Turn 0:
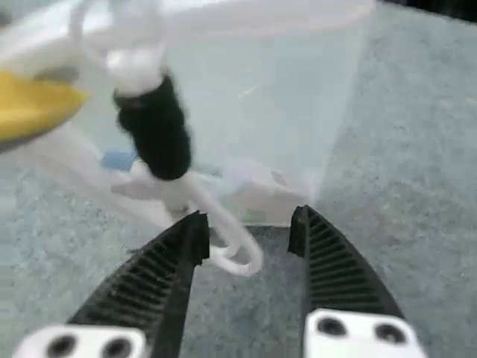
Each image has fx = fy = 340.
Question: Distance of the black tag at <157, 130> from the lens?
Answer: 0.100 m.

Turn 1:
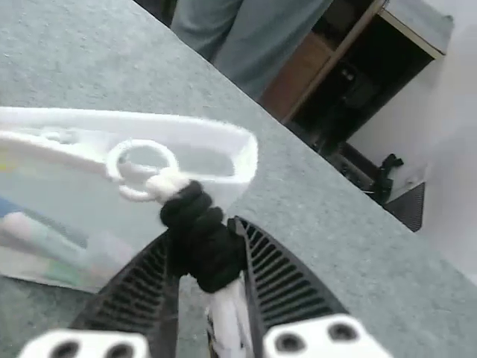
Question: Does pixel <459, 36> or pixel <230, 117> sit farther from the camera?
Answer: Pixel <459, 36>.

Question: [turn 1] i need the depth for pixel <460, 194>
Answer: 1.033 m.

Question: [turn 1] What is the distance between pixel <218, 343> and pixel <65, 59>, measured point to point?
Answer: 0.384 m.

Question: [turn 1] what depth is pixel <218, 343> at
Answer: 0.115 m.

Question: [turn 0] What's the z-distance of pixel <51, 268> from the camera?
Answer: 0.261 m.

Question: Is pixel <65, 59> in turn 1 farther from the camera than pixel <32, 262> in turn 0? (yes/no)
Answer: Yes.

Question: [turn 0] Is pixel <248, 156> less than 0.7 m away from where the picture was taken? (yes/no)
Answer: Yes.

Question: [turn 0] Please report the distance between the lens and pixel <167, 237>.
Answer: 0.112 m.

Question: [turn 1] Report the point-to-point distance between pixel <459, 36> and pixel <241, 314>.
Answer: 1.540 m.

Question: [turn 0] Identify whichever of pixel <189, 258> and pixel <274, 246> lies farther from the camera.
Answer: Pixel <274, 246>.

